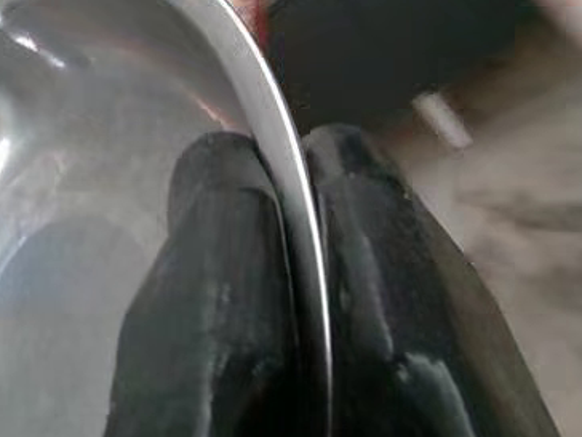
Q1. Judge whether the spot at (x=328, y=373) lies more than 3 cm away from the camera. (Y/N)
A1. Y

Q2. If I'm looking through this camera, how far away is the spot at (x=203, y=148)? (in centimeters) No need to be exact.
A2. 9 cm

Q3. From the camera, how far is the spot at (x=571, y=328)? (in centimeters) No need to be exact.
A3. 93 cm

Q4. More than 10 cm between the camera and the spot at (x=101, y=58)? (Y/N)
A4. Y

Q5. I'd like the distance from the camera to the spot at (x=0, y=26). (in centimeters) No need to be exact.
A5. 16 cm

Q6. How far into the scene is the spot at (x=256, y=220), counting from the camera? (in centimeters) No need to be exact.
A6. 7 cm

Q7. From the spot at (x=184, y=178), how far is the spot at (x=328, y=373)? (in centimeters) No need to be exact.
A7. 3 cm

